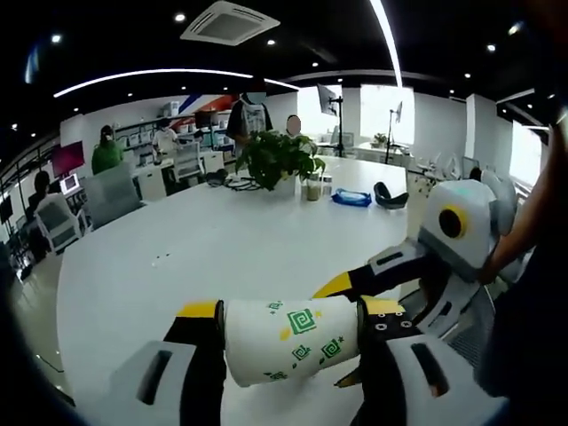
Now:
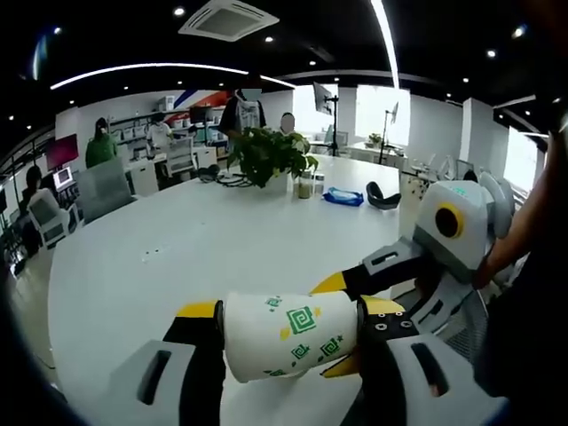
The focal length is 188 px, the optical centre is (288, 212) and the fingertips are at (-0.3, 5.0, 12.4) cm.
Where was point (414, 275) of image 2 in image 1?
[418, 275]
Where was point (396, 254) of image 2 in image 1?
[401, 254]
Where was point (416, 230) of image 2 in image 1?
[421, 231]
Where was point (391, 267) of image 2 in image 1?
[396, 267]
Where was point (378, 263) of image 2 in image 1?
[383, 263]
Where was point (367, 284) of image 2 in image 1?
[372, 284]
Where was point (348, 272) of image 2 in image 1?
[353, 272]
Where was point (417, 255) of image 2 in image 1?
[422, 255]
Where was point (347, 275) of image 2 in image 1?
[353, 275]
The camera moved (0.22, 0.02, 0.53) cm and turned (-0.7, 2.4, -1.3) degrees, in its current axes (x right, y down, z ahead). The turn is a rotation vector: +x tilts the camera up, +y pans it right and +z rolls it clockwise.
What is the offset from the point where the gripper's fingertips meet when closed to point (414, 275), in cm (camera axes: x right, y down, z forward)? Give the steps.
In image 1: (418, 275)
Lens distortion: too large to triangulate
Estimated depth: about 14.3 cm
Right of the camera: about 12.0 cm
Down from the camera: about 6.0 cm
From the fingertips = (right, down, depth) - fingertips = (12.0, 6.0, 14.3) - (-0.3, 5.0, 12.4) = (12.3, 1.0, 1.9) cm
Would the fingertips close on that exact spot? no
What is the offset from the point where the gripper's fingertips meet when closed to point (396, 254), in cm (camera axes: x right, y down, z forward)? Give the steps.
In image 1: (401, 254)
Lens distortion: too large to triangulate
Estimated depth: about 15.2 cm
Right of the camera: about 10.1 cm
Down from the camera: about 3.9 cm
From the fingertips = (right, down, depth) - fingertips = (10.1, 3.9, 15.2) - (-0.3, 5.0, 12.4) = (10.4, -1.1, 2.8) cm
Would the fingertips close on that exact spot? no
